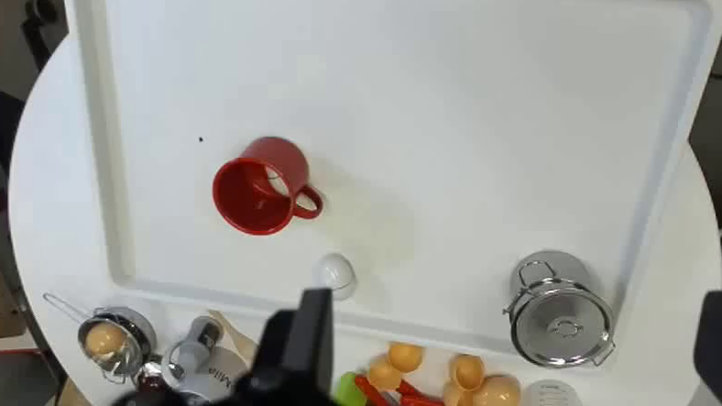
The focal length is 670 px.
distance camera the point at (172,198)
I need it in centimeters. 83.4 cm
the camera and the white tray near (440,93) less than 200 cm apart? Yes
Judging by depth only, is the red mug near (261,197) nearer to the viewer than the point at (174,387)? Yes
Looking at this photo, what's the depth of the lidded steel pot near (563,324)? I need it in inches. 26.7 in
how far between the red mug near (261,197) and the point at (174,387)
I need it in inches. 13.6 in
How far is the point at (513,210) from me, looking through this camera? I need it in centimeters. 73.6 cm
